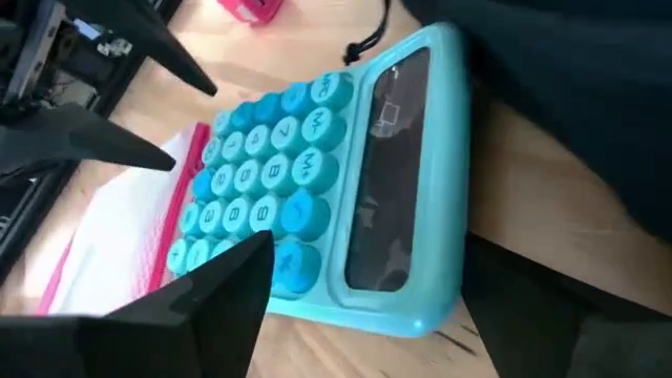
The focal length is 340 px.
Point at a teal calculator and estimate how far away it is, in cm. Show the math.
Position in the image: (334, 171)
Edge pixels: (305, 318), (353, 67)
Size in pixels = √((353 - 305)² + (318 - 67)²) = 256 px
True size ≈ 10.2 cm
Depth = focal length · true size / size in pixels = 340 · 10.2 / 256 = 13.5 cm
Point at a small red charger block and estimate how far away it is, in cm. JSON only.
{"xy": [250, 16], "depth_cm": 27.1}
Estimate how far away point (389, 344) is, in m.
0.119
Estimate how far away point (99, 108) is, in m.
0.453
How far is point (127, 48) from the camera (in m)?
0.453
